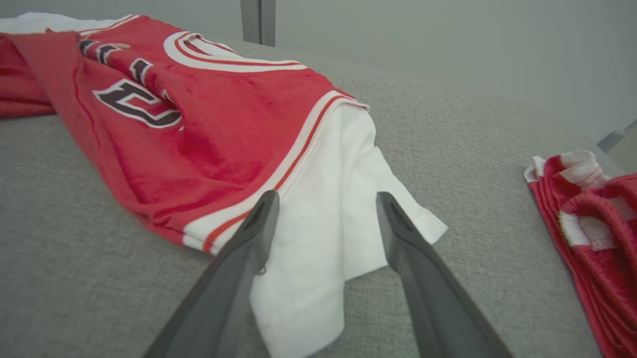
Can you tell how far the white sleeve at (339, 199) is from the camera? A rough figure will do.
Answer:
about 12 centimeters
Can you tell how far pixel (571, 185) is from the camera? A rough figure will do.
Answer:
about 16 centimeters
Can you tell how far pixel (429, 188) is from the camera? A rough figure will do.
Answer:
about 16 centimeters
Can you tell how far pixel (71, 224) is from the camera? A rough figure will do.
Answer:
about 11 centimeters
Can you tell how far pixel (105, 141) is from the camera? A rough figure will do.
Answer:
about 12 centimeters
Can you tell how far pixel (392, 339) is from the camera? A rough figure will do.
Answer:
about 10 centimeters
